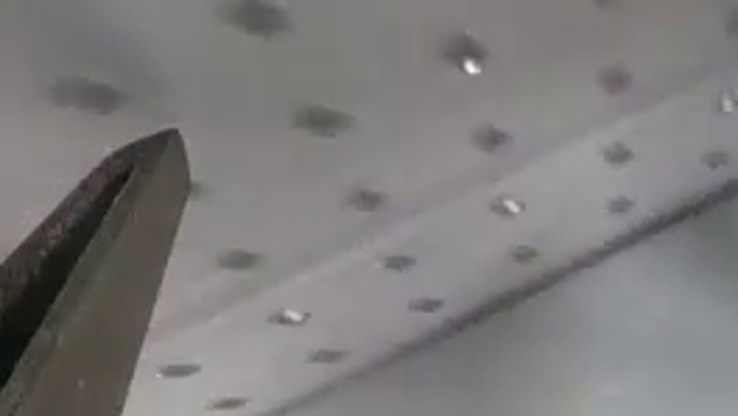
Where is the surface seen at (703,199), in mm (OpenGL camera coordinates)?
(80, 2, -213)

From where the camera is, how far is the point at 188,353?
187 millimetres

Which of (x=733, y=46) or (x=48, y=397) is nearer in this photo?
(x=48, y=397)

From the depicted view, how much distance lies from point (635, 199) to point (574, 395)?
4.6cm

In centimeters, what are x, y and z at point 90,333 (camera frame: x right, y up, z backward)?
(-2.9, -1.3, -10.0)

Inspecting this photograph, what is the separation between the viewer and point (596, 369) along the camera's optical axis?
20.0cm

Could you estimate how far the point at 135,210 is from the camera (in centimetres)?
11.2

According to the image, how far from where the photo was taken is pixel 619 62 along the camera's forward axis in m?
0.160

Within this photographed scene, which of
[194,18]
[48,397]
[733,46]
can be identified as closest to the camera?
[48,397]

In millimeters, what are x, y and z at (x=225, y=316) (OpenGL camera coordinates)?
(-27, -21, -180)

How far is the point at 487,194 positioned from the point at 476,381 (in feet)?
0.166

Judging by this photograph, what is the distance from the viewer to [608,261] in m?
0.214

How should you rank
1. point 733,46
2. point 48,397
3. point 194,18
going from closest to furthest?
point 48,397, point 194,18, point 733,46

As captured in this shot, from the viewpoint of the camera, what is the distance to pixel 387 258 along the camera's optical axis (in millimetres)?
184

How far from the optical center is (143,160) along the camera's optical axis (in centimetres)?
11.9

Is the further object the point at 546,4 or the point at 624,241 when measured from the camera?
the point at 624,241

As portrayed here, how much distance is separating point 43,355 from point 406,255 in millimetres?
104

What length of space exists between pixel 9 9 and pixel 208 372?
3.97 inches

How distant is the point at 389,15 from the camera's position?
13.3 centimetres

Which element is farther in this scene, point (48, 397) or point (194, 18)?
point (194, 18)

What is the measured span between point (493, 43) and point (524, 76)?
1.2 centimetres

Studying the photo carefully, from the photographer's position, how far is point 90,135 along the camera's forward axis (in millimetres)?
132

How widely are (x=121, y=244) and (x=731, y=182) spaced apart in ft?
0.508
